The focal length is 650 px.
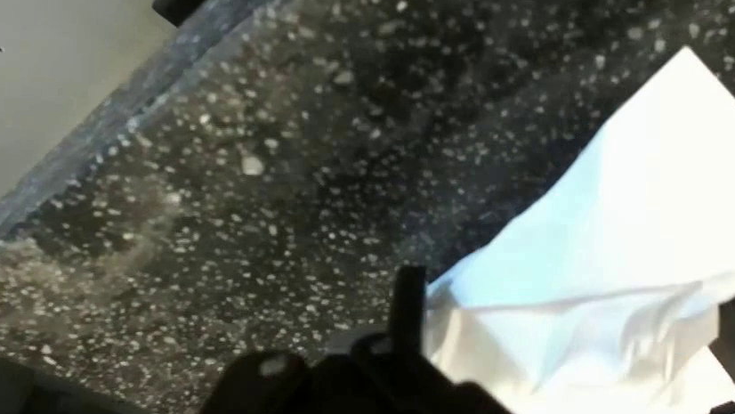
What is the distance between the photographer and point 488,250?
0.515 ft

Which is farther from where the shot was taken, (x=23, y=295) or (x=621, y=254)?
(x=23, y=295)

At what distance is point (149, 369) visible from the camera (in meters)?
0.214

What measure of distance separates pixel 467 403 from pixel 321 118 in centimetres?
6.6

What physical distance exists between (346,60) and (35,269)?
10.5 cm

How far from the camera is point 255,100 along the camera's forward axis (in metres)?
0.132

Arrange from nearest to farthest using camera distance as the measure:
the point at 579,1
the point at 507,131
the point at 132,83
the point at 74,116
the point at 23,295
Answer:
the point at 579,1 < the point at 507,131 < the point at 132,83 < the point at 23,295 < the point at 74,116

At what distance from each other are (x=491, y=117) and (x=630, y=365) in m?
0.071

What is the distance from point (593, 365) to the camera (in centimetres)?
15.4

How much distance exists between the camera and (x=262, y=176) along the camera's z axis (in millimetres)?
148

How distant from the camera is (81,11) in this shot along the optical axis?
76.1 cm

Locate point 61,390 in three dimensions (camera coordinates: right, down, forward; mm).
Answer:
(-189, 115, 435)

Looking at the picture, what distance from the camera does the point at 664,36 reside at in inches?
4.60

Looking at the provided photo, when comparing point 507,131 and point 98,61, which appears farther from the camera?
point 98,61

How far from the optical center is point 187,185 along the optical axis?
15.1 centimetres

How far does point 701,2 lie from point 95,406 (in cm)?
44.5

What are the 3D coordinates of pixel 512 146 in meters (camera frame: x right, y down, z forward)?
(0.031, -0.013, 0.138)
